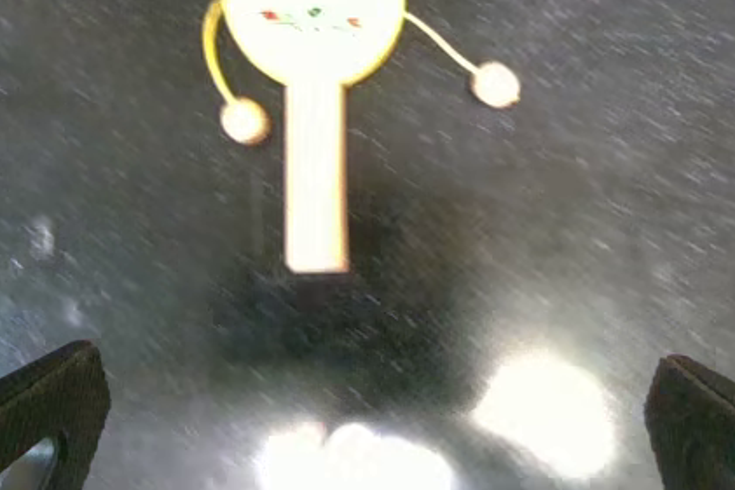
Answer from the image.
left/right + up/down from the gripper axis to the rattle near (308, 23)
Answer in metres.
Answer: 0.022 left, 0.037 up
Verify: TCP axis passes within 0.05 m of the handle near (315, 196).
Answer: Yes
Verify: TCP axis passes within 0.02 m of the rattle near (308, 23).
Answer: No
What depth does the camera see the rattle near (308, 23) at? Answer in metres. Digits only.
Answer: 0.162
